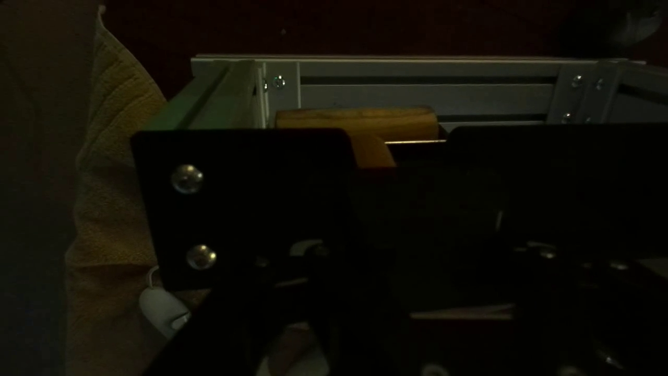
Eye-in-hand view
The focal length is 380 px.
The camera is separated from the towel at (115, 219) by 17.5 in.
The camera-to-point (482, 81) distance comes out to 15.8 in.
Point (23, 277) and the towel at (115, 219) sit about 48.4 in from each other.
